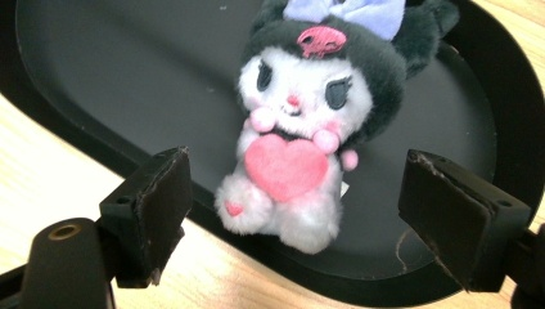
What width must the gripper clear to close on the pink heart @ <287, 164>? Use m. 0.029 m
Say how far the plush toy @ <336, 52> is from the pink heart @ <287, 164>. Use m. 0.047 m
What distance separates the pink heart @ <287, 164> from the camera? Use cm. 10.6 cm
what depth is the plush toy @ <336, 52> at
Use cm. 10.8 cm
